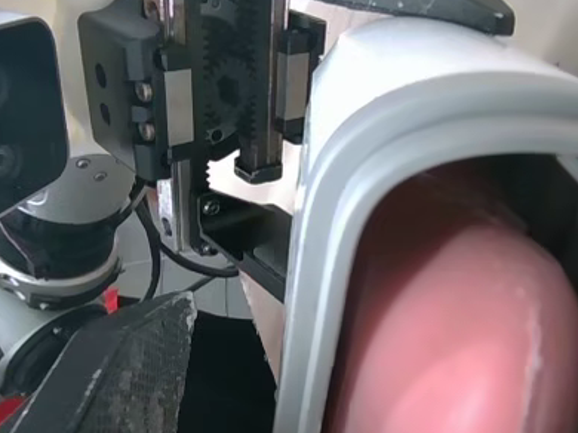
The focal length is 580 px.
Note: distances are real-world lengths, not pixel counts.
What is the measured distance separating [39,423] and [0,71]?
91mm

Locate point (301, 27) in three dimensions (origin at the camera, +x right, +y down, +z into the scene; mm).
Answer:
(4, -53, 165)

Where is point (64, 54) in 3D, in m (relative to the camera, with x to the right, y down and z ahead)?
(-0.055, -0.040, 0.152)

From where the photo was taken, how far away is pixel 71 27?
0.494 ft

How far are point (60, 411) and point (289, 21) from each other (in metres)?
0.13

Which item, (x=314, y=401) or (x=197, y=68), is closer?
(x=314, y=401)

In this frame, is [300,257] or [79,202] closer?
[300,257]

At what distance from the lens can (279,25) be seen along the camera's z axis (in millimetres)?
158

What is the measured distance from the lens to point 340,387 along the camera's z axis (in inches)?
2.59

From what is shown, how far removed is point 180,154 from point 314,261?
0.346 ft

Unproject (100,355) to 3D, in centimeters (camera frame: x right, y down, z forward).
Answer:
(-2.2, 1.6, 6.9)

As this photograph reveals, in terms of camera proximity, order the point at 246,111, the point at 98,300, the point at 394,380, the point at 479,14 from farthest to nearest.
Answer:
1. the point at 98,300
2. the point at 246,111
3. the point at 479,14
4. the point at 394,380

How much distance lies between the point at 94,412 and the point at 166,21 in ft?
0.34

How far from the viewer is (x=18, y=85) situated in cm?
13.3

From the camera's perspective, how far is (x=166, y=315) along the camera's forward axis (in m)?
0.09

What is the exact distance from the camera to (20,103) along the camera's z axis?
0.442ft

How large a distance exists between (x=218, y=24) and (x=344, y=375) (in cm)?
11.4

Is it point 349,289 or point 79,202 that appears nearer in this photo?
point 349,289

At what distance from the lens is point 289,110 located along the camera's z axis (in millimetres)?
172

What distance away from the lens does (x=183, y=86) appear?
150mm

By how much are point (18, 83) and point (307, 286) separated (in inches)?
3.92

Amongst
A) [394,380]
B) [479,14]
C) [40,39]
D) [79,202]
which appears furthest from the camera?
[79,202]

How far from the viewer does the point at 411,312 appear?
5.9cm
